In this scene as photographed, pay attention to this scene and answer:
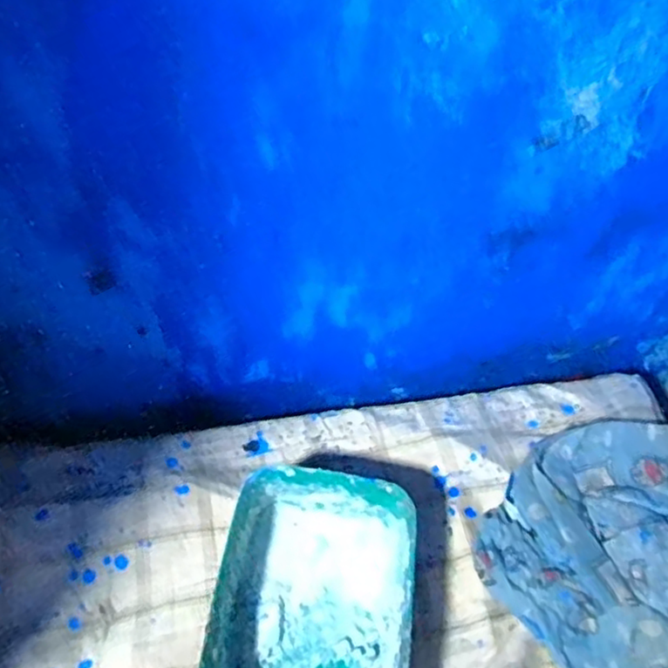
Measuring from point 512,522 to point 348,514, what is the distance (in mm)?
138

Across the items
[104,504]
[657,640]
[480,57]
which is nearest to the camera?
[480,57]

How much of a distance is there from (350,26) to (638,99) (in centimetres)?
24.2

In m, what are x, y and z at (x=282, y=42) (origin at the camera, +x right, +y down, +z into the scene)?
(-0.033, -0.188, 0.427)

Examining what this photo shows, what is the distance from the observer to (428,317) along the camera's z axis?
2.283 ft

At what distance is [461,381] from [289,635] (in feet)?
1.201

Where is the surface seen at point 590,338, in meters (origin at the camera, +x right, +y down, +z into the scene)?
(0.300, 0.005, 0.786)

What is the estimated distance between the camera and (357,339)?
27.39 inches

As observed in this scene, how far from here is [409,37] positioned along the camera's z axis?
1.437ft

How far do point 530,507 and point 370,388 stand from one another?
255 mm

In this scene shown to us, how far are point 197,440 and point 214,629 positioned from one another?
7.55 inches

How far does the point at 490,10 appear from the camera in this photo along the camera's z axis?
1.429 ft

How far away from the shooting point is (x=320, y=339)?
2.240 ft

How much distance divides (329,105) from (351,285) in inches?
7.83

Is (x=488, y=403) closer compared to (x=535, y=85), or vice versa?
(x=535, y=85)

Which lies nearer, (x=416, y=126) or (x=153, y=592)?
(x=416, y=126)

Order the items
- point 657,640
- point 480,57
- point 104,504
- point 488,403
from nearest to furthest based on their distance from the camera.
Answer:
point 480,57
point 657,640
point 104,504
point 488,403

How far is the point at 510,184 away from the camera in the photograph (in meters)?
0.566

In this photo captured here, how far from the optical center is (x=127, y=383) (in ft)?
2.089

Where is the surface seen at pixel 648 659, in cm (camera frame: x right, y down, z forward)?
(24.3, 25.2, 52.6)

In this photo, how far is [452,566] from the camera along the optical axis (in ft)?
1.921

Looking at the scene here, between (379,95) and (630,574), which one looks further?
(630,574)

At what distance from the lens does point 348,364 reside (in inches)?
28.78
